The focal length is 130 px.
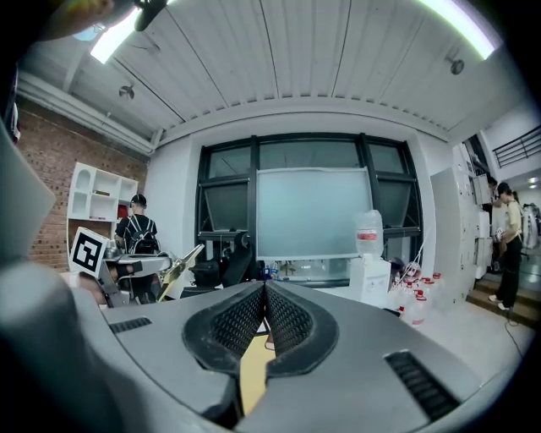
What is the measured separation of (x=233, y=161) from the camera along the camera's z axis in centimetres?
189.7

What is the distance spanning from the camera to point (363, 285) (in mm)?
885

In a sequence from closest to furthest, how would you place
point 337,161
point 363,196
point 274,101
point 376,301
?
point 376,301, point 274,101, point 363,196, point 337,161

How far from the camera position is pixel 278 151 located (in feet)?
5.922

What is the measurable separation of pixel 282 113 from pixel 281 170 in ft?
2.482

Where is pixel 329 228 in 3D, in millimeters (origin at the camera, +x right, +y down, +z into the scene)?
(783, 141, 1569)

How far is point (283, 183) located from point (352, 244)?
1.251 m

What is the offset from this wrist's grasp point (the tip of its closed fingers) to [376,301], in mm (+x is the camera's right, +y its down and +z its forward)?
(998, 717, 736)

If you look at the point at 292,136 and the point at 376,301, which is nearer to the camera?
the point at 376,301

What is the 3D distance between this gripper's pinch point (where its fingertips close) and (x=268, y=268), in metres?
1.598

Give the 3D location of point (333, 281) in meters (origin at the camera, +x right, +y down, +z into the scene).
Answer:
(0.899, 0.883, 1.570)

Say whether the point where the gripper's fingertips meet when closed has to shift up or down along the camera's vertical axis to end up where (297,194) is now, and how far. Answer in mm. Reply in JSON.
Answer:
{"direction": "up", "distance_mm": 369}

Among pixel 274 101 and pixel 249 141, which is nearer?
pixel 274 101

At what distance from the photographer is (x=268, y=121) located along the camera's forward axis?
1.431 m

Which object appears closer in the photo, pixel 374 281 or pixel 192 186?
pixel 374 281

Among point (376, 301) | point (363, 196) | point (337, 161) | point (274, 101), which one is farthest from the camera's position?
point (337, 161)

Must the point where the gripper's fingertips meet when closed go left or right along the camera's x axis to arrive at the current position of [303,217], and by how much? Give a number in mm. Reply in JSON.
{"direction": "right", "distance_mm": 460}

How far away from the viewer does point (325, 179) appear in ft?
5.266

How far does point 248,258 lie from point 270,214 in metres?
0.746

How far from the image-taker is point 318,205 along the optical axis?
1606 mm

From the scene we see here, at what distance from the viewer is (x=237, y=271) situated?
1.154m

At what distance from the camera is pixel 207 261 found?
1725mm

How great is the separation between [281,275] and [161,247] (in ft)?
6.030

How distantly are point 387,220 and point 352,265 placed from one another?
109.3 cm

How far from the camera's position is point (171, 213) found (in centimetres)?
154.1

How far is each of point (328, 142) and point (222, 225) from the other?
82.27 inches

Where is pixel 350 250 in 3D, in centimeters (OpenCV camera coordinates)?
(108.3, 43.7, 150.9)
